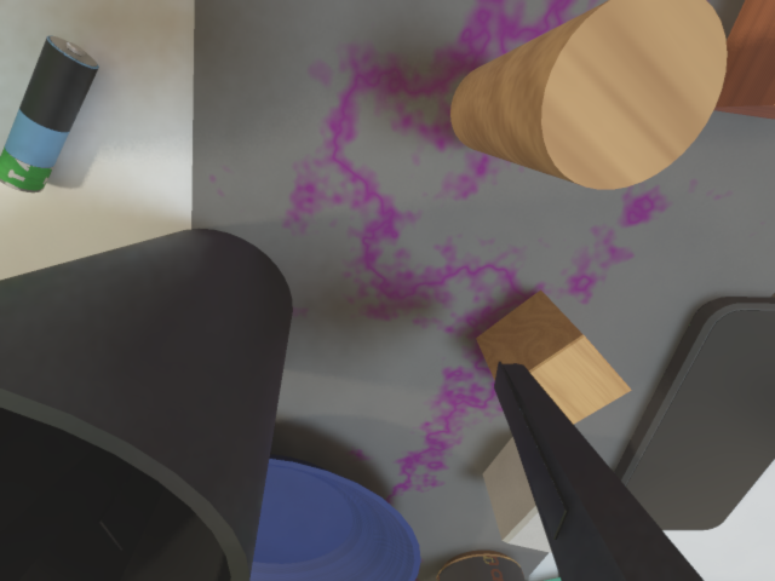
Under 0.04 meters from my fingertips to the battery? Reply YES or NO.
NO.
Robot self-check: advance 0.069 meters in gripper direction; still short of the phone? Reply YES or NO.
NO.
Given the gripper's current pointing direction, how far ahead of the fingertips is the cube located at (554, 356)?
Roughly 0.007 meters ahead of the tips.
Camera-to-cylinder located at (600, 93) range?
About 0.043 meters.
